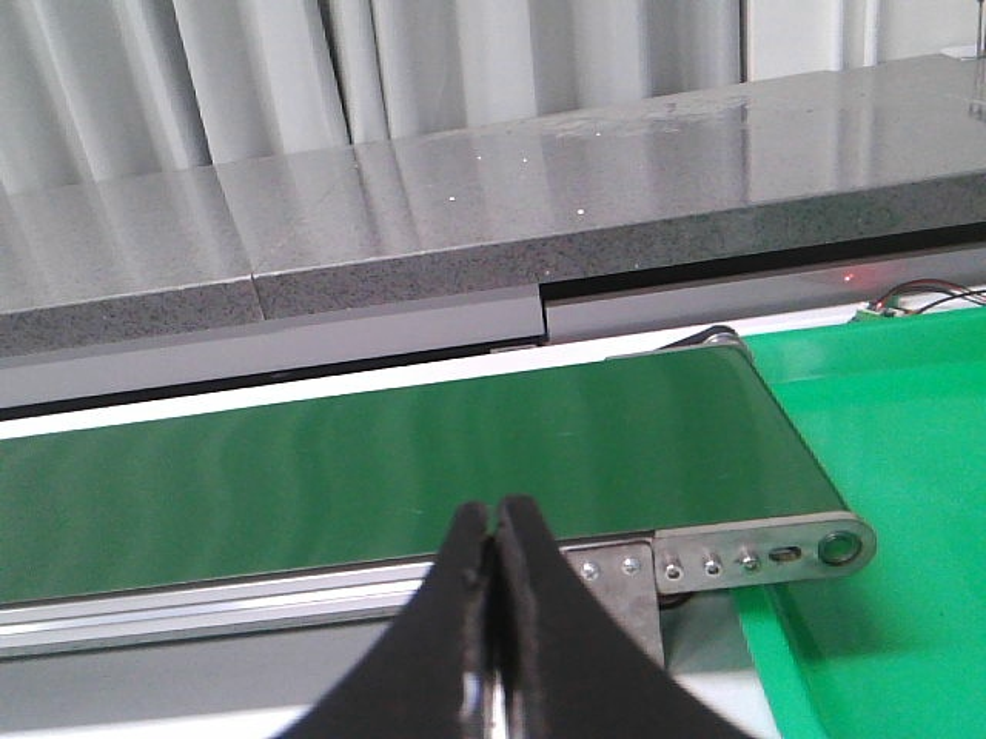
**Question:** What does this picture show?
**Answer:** A green conveyor belt with a metal frame stands in front of a speckled grey stone counter, with pale curtains behind and dark gripper fingers in the foreground.

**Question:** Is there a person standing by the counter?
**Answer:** No

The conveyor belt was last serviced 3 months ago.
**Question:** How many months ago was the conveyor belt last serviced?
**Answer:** 3 months

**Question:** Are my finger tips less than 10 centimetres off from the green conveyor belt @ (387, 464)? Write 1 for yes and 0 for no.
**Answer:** 0

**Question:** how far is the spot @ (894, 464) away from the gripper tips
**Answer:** Close to 37.0 centimetres.

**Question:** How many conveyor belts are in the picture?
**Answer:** One

